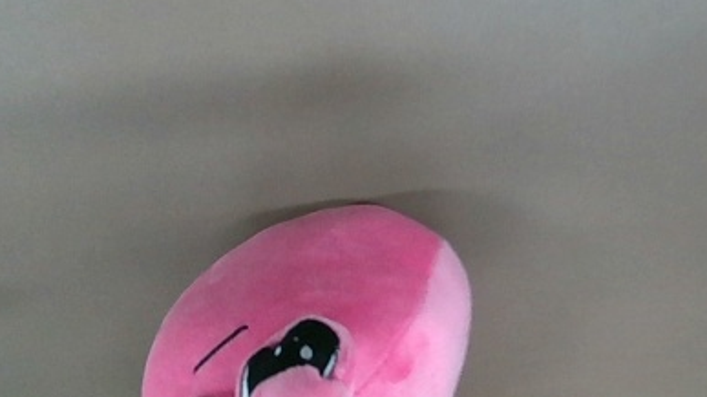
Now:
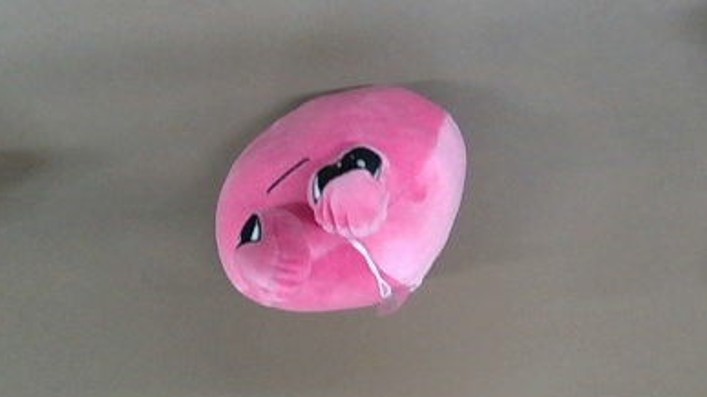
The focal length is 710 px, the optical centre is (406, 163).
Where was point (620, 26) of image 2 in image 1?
[666, 113]
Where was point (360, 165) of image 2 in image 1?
[305, 357]
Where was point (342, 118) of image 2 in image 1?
[296, 263]
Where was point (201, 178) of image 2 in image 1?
[141, 318]
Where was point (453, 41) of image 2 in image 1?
[451, 139]
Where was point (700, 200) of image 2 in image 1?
out of view
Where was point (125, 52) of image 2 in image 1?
[41, 165]
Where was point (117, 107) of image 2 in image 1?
[35, 232]
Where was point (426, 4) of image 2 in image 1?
[414, 95]
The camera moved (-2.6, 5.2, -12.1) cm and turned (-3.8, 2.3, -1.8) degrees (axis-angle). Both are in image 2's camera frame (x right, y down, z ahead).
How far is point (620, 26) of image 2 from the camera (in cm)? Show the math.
Same point in image 1: (666, 113)
Lens distortion: small
Without the rotation = (666, 113) rotated by (3.8, -2.3, 1.8) degrees = (638, 74)
Disparity in y = 74 - 26 = 48 px
Pixels from centre = 74 - 163 = -89 px
Depth = (focal length * move down - pixels from centre * move ahead) / disparity = (710 * 5.2 - (-89) * (-12.1)) / 48 = (3692 - 1076.9) / 48 = 2615.1 / 48 = 54.5 cm
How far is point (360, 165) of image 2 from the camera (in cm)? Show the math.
Same point in image 1: (305, 357)
Lens distortion: small
Without the rotation = (305, 357) rotated by (3.8, -2.3, 1.8) degrees = (272, 305)
Disparity in y = 305 - 165 = 140 px
Pixels from centre = 305 - 163 = 142 px
Depth = (focal length * move down - pixels from centre * move ahead) / disparity = (710 * 5.2 - 142 * (-12.1)) / 140 = (3692 - (-1718.2)) / 140 = 5410.2 / 140 = 38.6 cm
